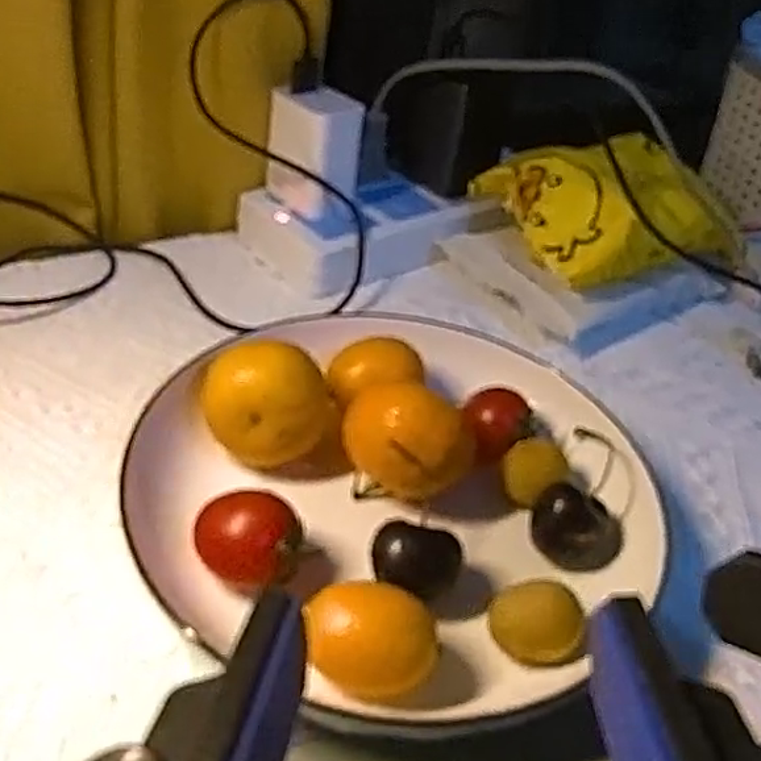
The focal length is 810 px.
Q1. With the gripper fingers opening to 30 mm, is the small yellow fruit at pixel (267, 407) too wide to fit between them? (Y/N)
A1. Y

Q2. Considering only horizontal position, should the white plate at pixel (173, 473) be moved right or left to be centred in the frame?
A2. right

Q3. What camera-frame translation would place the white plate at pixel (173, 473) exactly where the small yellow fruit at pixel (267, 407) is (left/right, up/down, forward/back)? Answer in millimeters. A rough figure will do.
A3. 31 mm to the right, 21 mm up, 6 mm forward

